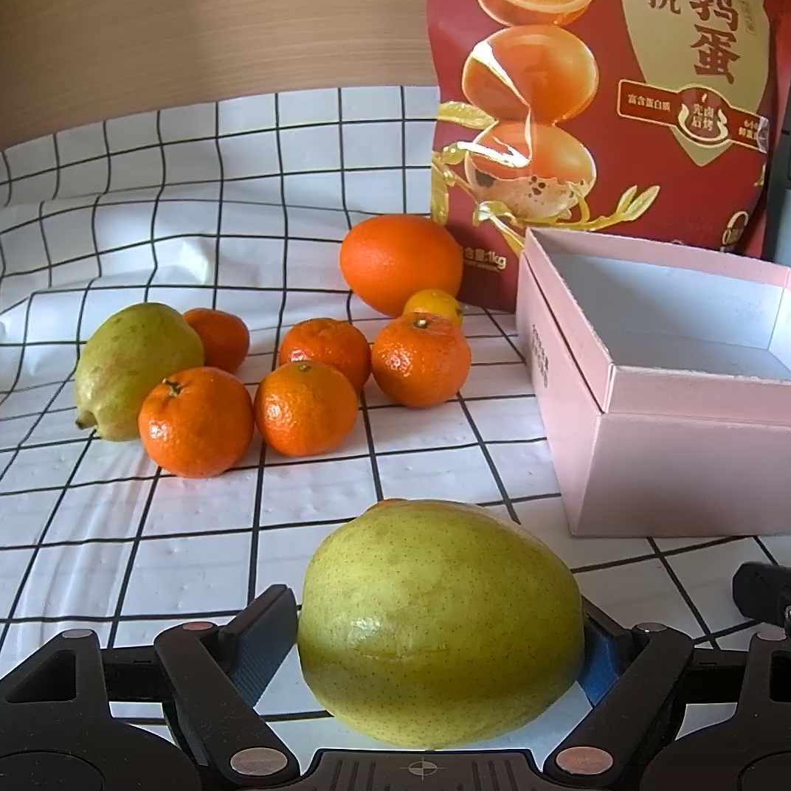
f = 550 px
**Up or down in the image: which way must the small orange fruit at 195,418 move to reach the larger orange at 392,255?**
up

**To head to the green-yellow fruit at 441,621, should the larger orange at 392,255 move down or up in the image?**
down

**Does the small orange fruit at 195,418 appear to the left or to the right of the larger orange at 392,255 in the frame?**
left

**Does the larger orange at 392,255 have a width below 20 centimetres? (Y/N)**
Y

